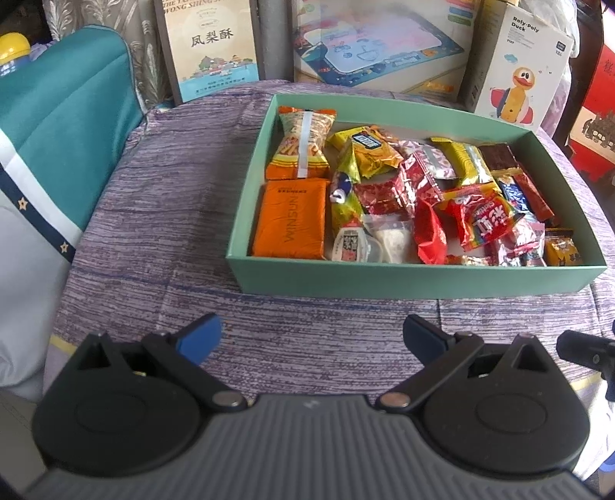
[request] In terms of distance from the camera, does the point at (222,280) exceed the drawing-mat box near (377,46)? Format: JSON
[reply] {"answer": false}
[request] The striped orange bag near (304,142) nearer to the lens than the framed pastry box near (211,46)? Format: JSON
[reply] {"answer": true}
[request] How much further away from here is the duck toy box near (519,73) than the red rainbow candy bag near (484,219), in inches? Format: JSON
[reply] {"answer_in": 2.4}
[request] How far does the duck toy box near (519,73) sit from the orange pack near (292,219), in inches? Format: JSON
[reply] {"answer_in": 17.2}
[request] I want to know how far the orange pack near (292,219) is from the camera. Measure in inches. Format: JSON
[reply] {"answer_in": 9.6}
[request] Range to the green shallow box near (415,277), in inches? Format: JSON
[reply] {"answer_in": 7.5}
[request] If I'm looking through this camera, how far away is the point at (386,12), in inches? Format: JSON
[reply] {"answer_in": 12.6}
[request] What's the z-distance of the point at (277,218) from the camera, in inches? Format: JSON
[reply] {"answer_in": 9.6}
